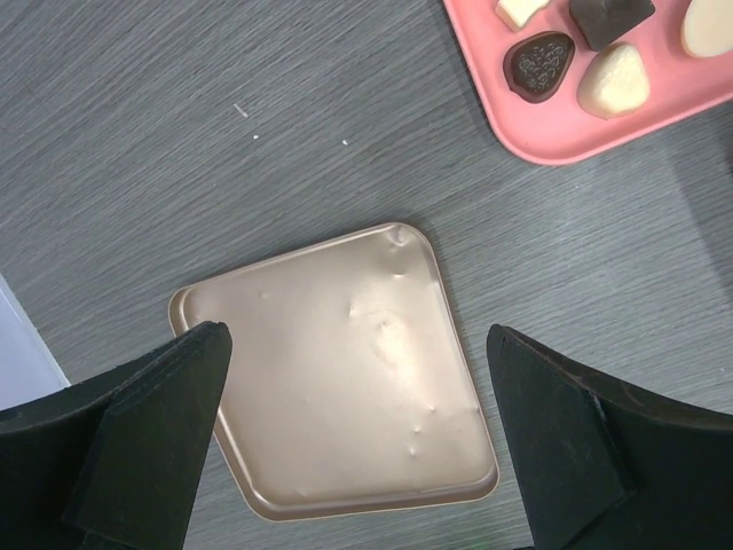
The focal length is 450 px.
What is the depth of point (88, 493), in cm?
7.4
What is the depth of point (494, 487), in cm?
28.1
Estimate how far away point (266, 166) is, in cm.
27.2
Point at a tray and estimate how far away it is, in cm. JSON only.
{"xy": [349, 411], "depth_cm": 30.1}
